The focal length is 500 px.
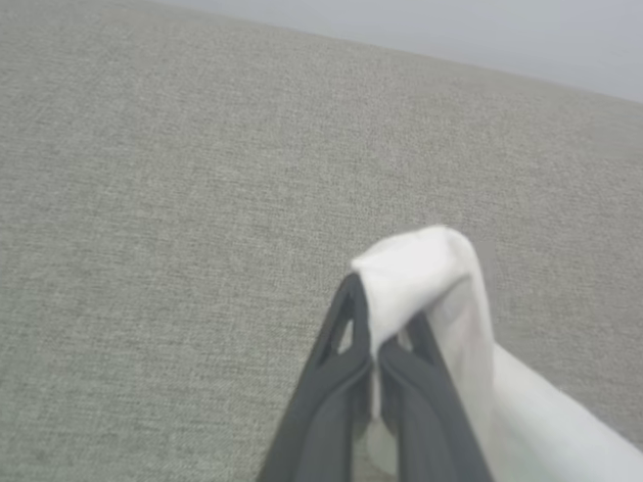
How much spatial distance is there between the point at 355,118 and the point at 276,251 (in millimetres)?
117

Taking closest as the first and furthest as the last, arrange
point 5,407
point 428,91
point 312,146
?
point 5,407 < point 312,146 < point 428,91

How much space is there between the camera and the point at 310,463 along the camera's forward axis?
6.1cm

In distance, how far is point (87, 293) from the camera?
19.3cm

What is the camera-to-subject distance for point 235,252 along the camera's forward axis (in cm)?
21.1

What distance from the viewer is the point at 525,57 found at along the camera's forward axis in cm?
54.0

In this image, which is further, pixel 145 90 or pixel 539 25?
pixel 539 25

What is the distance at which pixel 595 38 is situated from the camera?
0.515 m

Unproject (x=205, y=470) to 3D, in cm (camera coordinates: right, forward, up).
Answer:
(-3.5, 15.6, -7.0)

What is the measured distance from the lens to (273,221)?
8.89 inches

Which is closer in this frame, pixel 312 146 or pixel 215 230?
pixel 215 230

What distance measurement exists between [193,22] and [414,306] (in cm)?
34.7

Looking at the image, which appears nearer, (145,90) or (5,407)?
(5,407)

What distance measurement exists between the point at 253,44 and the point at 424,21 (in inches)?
9.82

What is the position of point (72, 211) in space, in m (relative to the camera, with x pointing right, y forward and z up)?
(-0.101, 0.219, 0.012)

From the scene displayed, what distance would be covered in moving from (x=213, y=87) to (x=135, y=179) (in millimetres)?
91

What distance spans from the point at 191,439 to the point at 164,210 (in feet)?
0.331

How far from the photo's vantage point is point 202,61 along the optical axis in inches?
12.67

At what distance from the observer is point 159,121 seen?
268 mm

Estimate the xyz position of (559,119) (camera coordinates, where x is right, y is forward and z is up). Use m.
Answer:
(0.168, 0.337, 0.087)

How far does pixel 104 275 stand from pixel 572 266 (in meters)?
0.203

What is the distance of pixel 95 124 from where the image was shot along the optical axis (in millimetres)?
260

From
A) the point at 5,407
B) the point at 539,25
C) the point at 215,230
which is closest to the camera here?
the point at 5,407
